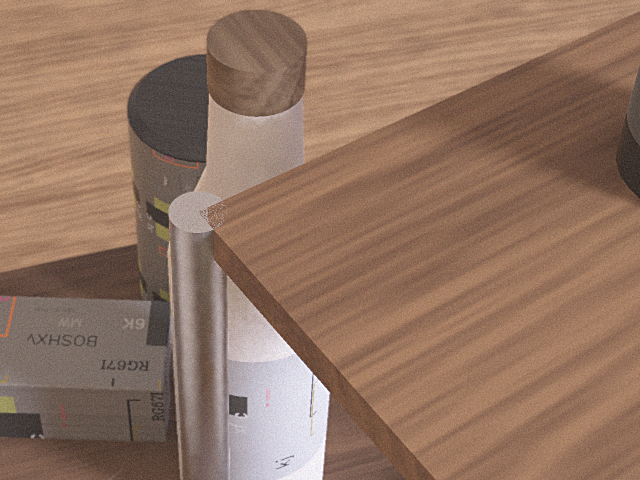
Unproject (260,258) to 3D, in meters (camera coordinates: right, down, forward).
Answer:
(-0.015, 0.005, 0.336)

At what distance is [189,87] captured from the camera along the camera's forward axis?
21.47 inches

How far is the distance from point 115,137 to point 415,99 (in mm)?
470

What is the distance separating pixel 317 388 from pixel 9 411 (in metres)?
0.146

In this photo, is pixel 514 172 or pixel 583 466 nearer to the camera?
pixel 583 466

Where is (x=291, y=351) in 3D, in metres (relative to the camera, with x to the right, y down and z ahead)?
(-0.010, 0.039, 0.459)

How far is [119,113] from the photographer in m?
2.029

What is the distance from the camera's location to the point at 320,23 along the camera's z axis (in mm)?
2205

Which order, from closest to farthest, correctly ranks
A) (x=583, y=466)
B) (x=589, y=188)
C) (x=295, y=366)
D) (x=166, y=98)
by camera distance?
(x=583, y=466) → (x=589, y=188) → (x=295, y=366) → (x=166, y=98)

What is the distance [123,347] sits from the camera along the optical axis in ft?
1.829

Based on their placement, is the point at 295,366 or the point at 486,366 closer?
the point at 486,366

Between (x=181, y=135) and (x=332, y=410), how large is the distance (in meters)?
0.145

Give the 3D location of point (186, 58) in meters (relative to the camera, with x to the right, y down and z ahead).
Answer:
(-0.056, -0.076, 0.558)

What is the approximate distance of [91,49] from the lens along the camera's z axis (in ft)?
6.993

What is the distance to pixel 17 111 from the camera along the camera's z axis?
2021 mm

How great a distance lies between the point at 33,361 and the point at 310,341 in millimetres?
260

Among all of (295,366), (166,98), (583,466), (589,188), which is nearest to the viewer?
(583,466)

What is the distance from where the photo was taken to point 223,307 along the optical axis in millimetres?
368

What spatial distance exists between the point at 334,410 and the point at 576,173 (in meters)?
0.251

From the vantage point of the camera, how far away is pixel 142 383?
1.788 feet

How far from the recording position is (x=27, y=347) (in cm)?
55.5

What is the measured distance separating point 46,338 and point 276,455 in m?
0.121
